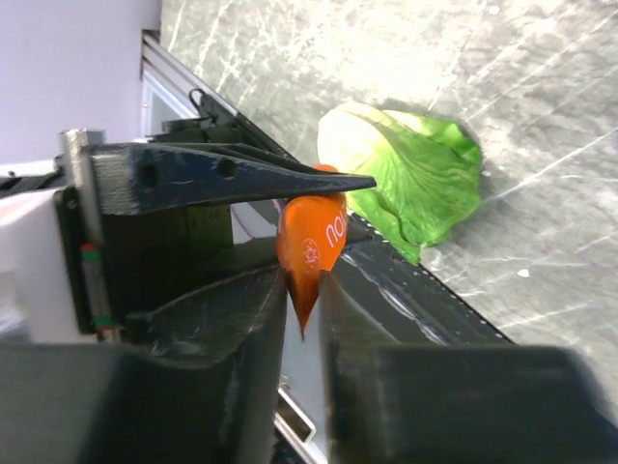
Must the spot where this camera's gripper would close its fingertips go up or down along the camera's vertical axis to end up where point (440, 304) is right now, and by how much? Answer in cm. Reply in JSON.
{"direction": "down", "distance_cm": 7.1}

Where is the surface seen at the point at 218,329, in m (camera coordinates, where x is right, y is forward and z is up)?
(-0.022, 0.087, -0.023)

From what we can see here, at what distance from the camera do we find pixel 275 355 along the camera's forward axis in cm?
13.3

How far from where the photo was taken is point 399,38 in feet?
1.265

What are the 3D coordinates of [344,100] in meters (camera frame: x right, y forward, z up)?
(0.034, 0.454, 0.156)

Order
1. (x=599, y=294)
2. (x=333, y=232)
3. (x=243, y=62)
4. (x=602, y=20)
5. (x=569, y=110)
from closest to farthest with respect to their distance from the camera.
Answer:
1. (x=333, y=232)
2. (x=602, y=20)
3. (x=569, y=110)
4. (x=599, y=294)
5. (x=243, y=62)

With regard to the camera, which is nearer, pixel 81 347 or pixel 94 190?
pixel 81 347

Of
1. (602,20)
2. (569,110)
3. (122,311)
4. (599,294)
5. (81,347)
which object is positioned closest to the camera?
(81,347)

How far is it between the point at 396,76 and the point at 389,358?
1.343ft

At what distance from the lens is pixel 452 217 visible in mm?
330

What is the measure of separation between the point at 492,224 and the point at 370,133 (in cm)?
15.6

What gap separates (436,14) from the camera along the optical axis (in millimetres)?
355

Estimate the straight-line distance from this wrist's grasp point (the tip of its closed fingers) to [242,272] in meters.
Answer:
0.026

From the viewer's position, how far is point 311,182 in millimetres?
167

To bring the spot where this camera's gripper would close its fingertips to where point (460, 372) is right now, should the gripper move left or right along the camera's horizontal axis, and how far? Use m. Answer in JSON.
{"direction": "right", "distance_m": 0.018}

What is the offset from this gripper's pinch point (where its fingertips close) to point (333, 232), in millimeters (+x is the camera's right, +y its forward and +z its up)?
(13, 9, 17)

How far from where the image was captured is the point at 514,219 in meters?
0.368

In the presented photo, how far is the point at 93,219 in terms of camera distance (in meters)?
0.117

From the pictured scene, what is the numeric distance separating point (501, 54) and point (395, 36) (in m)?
0.109

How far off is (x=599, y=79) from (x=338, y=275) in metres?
0.365

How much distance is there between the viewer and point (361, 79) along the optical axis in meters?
0.429

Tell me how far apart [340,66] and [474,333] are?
0.346 m

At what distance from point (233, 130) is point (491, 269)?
0.406m

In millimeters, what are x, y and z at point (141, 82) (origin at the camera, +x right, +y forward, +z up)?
(-347, 747, 292)

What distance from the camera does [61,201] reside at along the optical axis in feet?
0.386

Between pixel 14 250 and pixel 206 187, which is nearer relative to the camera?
pixel 14 250

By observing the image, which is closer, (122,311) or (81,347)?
(81,347)
